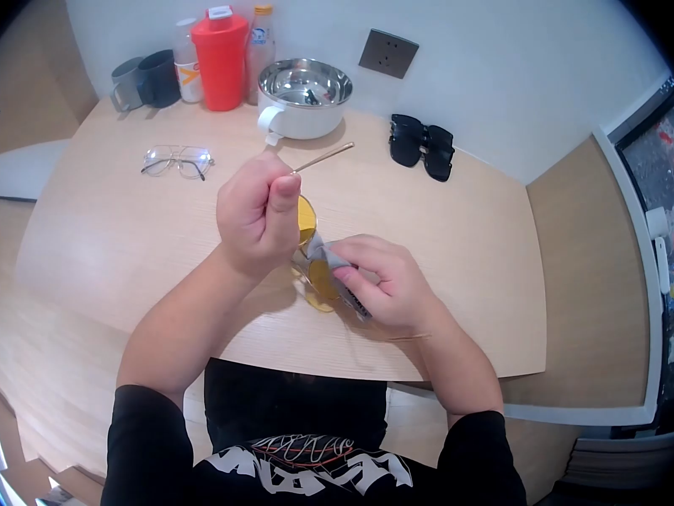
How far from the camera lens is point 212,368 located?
45.8 centimetres

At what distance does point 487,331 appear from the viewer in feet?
1.489

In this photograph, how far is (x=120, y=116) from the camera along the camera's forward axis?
0.357 m

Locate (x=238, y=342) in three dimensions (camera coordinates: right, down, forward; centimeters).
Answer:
(-12.5, 11.3, 30.0)

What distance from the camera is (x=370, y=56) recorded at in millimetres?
359

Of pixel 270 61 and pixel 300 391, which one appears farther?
pixel 300 391

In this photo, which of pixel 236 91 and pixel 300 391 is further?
pixel 300 391

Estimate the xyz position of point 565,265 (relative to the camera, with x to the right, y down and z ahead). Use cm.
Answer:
(63.5, 2.1, 50.9)

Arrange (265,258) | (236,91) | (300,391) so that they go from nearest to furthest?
(265,258) < (236,91) < (300,391)

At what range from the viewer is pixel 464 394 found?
271 millimetres

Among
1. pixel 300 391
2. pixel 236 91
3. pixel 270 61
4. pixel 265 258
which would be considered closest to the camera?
pixel 265 258

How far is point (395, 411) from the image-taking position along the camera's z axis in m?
1.057

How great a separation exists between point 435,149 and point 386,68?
0.644 ft

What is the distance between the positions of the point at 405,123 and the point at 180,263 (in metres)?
0.491

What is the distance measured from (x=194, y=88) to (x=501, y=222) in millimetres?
704

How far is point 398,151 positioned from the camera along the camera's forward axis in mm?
471

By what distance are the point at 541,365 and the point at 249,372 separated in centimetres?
65.6

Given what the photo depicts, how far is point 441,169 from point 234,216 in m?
0.448

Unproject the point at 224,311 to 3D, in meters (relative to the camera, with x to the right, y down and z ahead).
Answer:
(-0.112, 0.057, 0.236)

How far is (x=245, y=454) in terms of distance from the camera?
223mm

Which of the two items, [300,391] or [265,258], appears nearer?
[265,258]

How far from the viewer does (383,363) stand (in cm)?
33.5

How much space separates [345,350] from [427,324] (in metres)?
0.122
